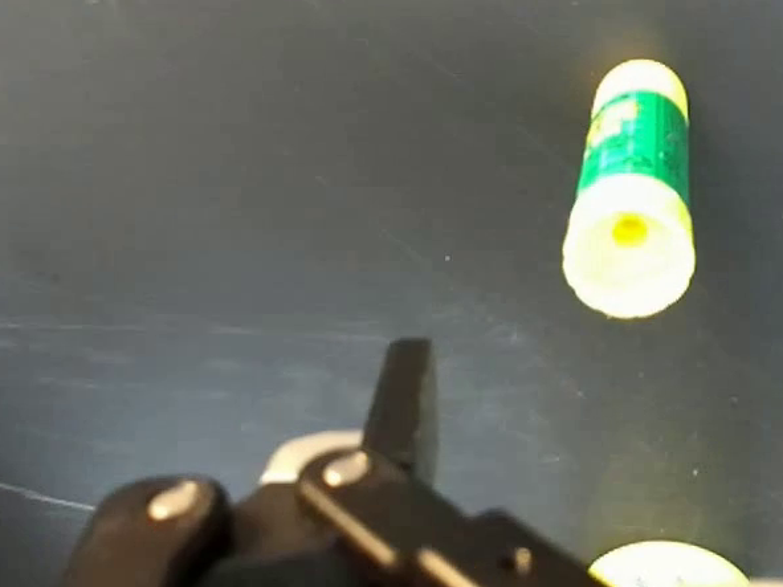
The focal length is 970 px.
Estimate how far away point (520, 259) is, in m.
0.364
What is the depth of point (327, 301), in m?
0.385
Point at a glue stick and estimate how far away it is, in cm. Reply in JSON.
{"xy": [631, 223], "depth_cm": 23.7}
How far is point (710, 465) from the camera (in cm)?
39.9
